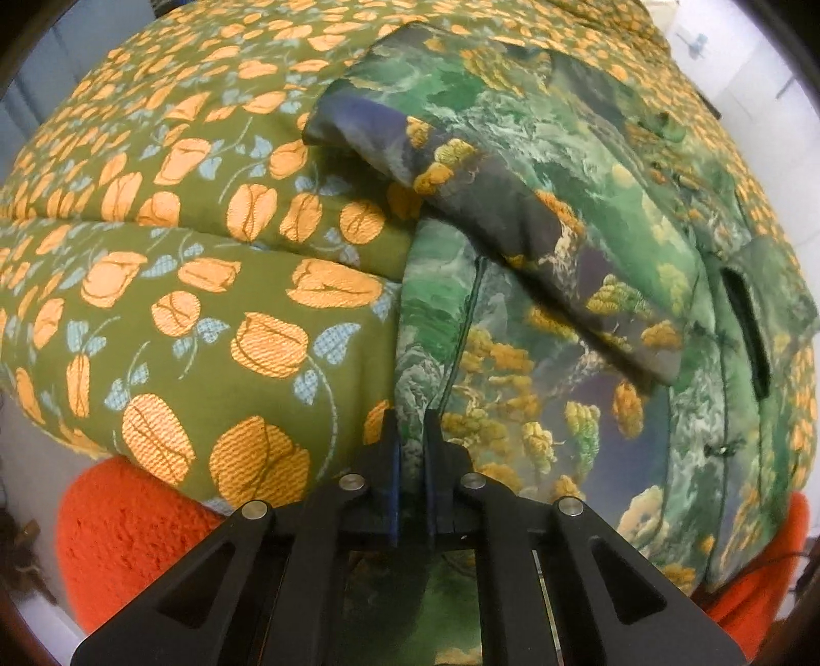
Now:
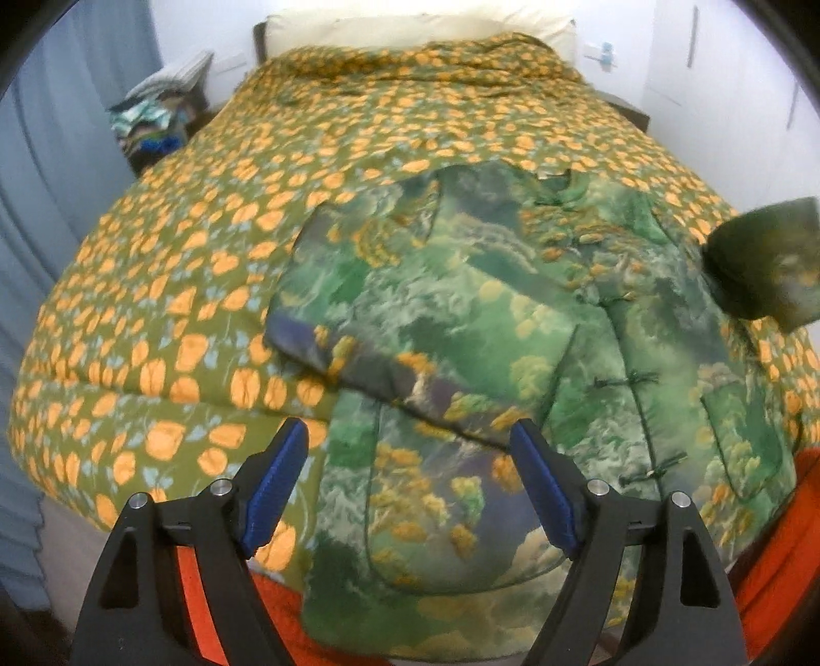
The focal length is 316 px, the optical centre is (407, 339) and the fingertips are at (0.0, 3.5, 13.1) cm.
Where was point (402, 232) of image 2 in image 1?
[525, 71]
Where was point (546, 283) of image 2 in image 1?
[657, 200]
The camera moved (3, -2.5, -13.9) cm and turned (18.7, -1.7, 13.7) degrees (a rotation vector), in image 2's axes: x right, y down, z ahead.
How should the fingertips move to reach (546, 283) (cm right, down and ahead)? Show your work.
Match in image 1: (657, 200)
Lens distortion: too large to triangulate
Estimated depth ≈ 31.0 cm
Right of the camera ≈ 14.7 cm
Down from the camera ≈ -6.1 cm
Offset = (right, down, depth) − fingertips = (14.7, -6.1, 31.0) − (0.0, 3.5, 13.1) = (14.7, -9.6, 17.9) cm
Between the fingers? no
